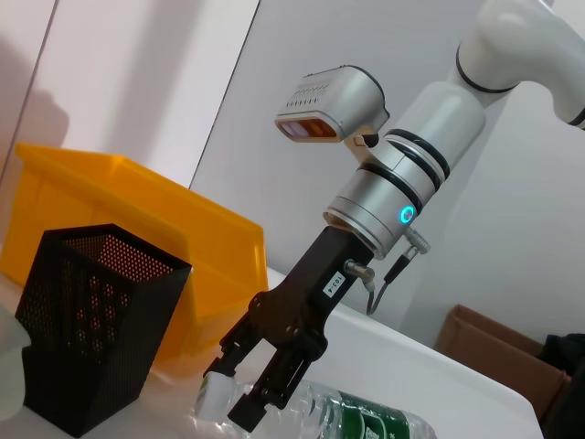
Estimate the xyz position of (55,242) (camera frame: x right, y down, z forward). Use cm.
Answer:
(-13.7, 1.2, 33.4)

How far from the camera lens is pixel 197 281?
55.6 cm

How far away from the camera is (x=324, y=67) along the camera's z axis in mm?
857

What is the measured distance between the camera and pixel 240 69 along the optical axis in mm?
890

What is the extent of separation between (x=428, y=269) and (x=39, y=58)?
95.83 inches

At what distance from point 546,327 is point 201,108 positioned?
2.392m

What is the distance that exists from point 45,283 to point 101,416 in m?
0.095

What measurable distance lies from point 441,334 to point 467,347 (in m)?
0.186

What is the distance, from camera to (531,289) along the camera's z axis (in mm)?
2666

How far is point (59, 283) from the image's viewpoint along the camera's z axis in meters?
0.339

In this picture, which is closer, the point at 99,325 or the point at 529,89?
the point at 99,325

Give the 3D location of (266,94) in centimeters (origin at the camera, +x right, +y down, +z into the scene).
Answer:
(-3.2, -20.3, 88.4)

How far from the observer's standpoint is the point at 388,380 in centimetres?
64.2

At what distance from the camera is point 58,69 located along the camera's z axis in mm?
529

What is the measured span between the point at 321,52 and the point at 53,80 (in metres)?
0.443

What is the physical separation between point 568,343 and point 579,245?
18.04 inches

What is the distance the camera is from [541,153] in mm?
2557

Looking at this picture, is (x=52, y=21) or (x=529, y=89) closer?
(x=52, y=21)

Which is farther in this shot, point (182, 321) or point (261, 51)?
point (261, 51)

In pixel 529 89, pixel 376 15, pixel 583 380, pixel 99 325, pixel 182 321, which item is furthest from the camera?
pixel 529 89

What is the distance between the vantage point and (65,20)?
0.512 m

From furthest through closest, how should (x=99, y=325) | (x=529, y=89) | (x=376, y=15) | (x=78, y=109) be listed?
(x=529, y=89)
(x=376, y=15)
(x=78, y=109)
(x=99, y=325)

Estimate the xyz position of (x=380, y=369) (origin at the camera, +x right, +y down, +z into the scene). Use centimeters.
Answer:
(11.2, 17.4, 66.3)
